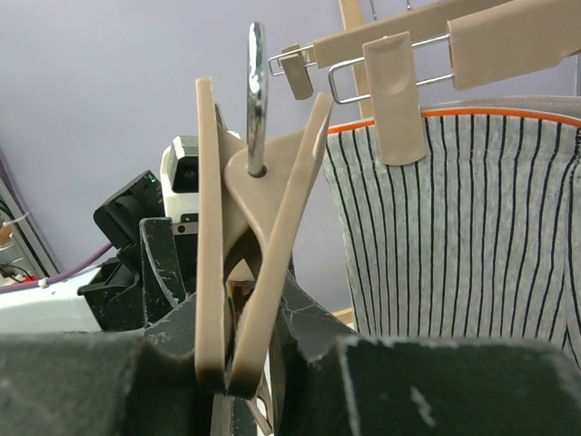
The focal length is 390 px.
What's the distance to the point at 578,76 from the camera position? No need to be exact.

28 in

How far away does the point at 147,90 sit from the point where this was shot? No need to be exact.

25 in

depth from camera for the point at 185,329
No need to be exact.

3 in

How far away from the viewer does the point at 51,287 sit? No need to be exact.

15 in

